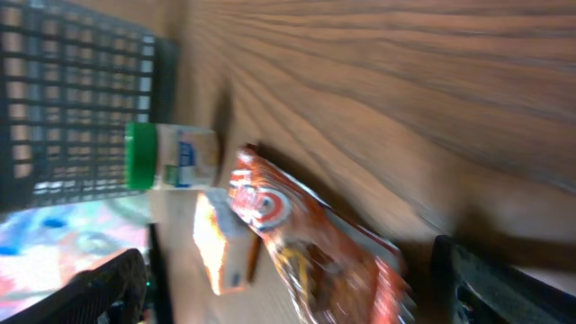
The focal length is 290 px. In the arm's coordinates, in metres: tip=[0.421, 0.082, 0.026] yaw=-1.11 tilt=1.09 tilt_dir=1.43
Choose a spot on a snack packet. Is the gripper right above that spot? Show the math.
Snack packet: at (338, 264)
Going straight down, the gripper lands at: (358, 256)
Error right in the image ≈ -0.009 m
Error up in the image ≈ -0.004 m
Image right, in the arm's axes = (cos(yaw), sin(yaw)) = (cos(-1.11), sin(-1.11)) = (0.445, -0.896)
Image up, in the arm's axes = (-sin(yaw), cos(yaw)) = (0.896, 0.445)
Move = error right × image right + error up × image up = -0.009 × (0.445, -0.896) + (-0.004) × (0.896, 0.445) = (-0.008, 0.006) m
Target = tip + move = (0.421, 0.082) + (-0.008, 0.006) = (0.413, 0.088) m
Length of the move = √((-0.008)² + 0.006²) = 0.010 m
Lined up (within 0.02 m)? 0.010 < 0.02, so yes
